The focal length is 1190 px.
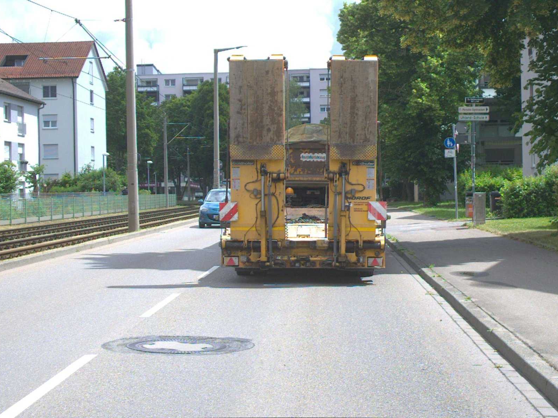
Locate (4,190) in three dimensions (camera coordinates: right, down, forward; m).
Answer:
(-13.14, -0.89, 57.19)

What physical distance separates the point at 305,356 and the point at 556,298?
513 cm

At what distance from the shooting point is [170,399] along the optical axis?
8609mm

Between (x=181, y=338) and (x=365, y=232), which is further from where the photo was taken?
(x=365, y=232)

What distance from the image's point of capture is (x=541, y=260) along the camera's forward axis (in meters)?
21.7

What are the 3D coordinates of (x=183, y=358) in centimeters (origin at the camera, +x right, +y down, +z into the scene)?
(-83, 130, 1043)

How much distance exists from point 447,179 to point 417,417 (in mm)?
64916

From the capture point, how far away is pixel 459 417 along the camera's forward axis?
26.0 ft

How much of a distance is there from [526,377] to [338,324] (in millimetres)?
3692

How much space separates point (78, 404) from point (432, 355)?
382 centimetres

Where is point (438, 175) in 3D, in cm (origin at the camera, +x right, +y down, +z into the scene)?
(948, -197, 7112)

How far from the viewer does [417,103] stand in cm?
7040

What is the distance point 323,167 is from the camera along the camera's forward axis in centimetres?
2889

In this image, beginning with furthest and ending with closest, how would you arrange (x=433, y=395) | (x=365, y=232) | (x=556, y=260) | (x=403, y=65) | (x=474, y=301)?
(x=403, y=65) → (x=556, y=260) → (x=365, y=232) → (x=474, y=301) → (x=433, y=395)

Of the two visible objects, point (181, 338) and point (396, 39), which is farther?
point (396, 39)

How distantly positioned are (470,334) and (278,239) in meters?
5.94

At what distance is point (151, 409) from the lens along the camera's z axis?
8.17 m

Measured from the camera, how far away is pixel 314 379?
9378mm

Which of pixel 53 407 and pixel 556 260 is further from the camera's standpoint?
pixel 556 260

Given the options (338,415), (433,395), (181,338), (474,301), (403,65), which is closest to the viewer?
(338,415)

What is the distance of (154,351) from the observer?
10872 millimetres

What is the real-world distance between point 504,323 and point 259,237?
6152 mm

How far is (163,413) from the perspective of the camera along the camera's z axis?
797cm
